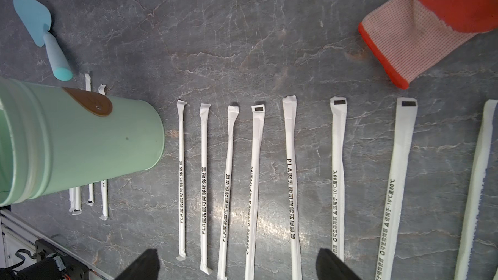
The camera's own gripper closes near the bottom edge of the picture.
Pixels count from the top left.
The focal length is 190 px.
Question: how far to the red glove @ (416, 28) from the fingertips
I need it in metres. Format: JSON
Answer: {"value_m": 0.226}

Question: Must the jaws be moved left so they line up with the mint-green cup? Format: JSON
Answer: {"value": true}

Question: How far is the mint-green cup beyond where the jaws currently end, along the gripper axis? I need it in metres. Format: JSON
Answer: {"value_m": 0.078}

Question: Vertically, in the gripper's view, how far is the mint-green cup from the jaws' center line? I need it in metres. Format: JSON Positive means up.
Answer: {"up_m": 0.024}

